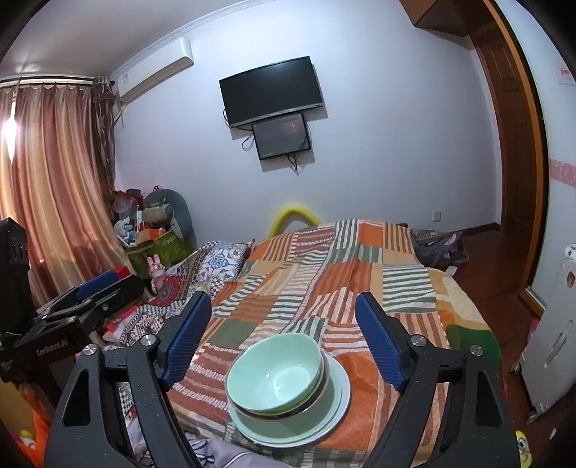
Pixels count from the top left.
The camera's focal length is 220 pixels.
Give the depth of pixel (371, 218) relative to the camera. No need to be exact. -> 6 ft
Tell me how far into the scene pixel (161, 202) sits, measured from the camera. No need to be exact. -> 6 ft
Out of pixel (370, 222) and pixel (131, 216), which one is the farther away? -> pixel (131, 216)
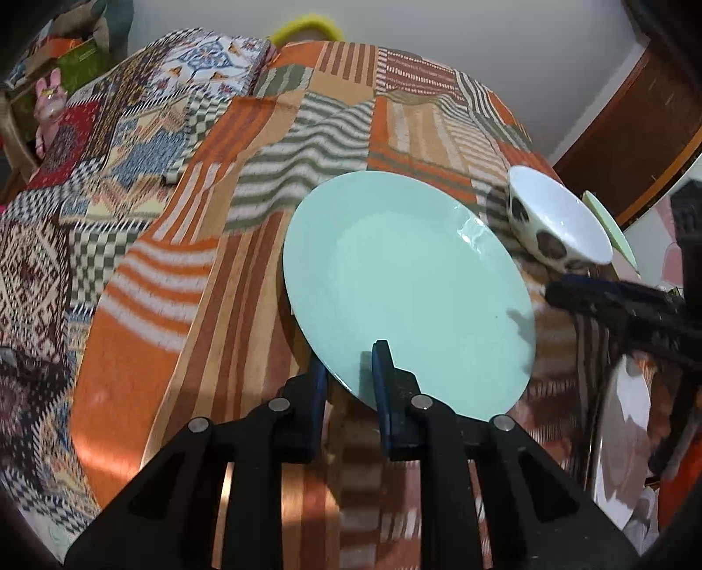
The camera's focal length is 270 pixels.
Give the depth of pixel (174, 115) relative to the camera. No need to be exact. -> 1 ft
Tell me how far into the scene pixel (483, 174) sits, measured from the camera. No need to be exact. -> 1 ft
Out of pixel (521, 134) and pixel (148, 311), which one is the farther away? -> pixel (521, 134)
